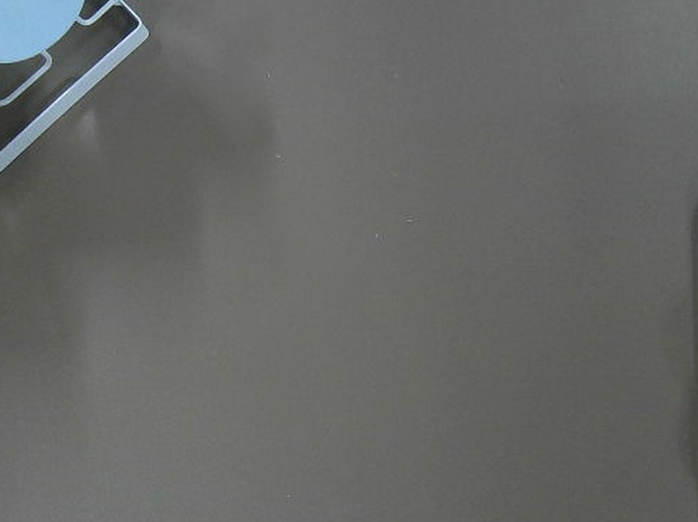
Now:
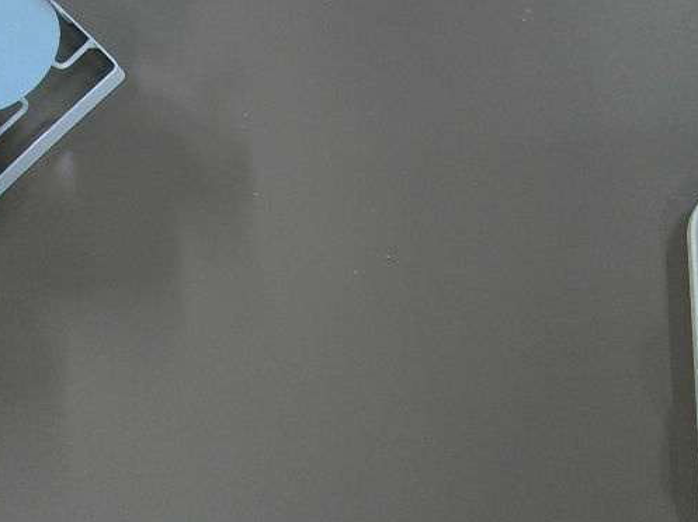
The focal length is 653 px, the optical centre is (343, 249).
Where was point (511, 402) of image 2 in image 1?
[531, 368]
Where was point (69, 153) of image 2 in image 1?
[92, 111]
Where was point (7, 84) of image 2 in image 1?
[31, 35]
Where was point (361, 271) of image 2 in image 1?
[382, 234]
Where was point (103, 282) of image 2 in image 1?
[123, 240]
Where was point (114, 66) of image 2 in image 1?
[138, 24]
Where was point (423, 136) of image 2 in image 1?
[448, 100]
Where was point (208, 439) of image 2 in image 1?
[226, 398]
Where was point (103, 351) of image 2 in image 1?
[122, 308]
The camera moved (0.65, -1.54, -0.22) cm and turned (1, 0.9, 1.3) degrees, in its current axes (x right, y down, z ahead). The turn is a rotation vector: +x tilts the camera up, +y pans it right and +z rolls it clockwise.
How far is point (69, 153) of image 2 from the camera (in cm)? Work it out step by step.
Same point in image 1: (92, 111)
Lens distortion: small
With the camera's turn undone = (92, 111) rotated by (-1, -0.9, -1.3) degrees = (78, 128)
Disparity in y = 128 - 153 = -25 px
Pixels from centre = 128 - 249 = -121 px
Depth = (focal length × move down - pixels from centre × move ahead) / disparity = (653 × (-1.54) - (-121) × (-0.22)) / (-25) = (-1005.62 - 26.62) / (-25) = -1032.24 / (-25) = 41.3 cm
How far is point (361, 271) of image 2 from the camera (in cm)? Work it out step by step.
Same point in image 1: (382, 234)
Lens distortion: small
With the camera's turn undone = (382, 234) rotated by (-1, -0.9, -1.3) degrees = (371, 245)
Disparity in y = 245 - 271 = -26 px
Pixels from centre = 245 - 249 = -4 px
Depth = (focal length × move down - pixels from centre × move ahead) / disparity = (653 × (-1.54) - (-4) × (-0.22)) / (-26) = (-1005.62 - 0.88) / (-26) = -1006.5 / (-26) = 38.7 cm
